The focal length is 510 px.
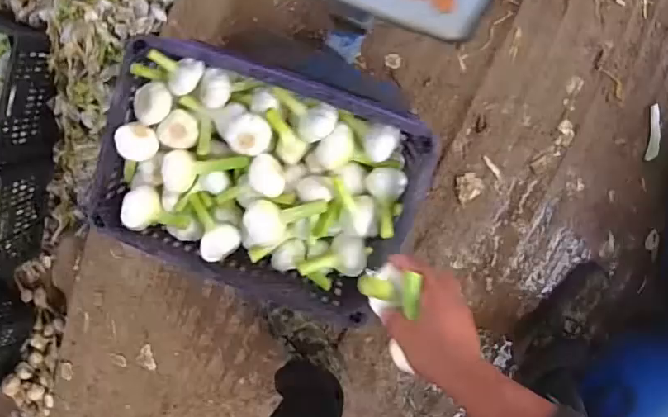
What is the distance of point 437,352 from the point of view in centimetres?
46.3

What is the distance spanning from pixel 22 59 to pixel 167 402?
88.3 centimetres

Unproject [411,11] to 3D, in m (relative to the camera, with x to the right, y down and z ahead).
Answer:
(0.055, -0.138, 0.336)

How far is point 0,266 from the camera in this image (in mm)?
1053

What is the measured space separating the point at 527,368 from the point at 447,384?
62.3cm

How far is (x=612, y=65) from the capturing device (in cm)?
92.3

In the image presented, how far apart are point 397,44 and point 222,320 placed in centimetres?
69.7

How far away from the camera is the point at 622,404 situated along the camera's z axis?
32.75 inches

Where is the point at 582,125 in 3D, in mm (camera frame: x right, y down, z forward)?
(516, -168, 958)

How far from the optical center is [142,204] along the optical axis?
0.71 m

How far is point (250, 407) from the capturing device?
1.15m

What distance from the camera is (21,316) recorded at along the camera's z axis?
3.992 ft

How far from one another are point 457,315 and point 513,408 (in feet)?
0.37

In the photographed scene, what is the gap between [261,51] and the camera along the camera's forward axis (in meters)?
0.93

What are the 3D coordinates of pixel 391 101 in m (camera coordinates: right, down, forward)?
(0.099, -0.184, 0.863)

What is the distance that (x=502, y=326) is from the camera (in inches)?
42.16
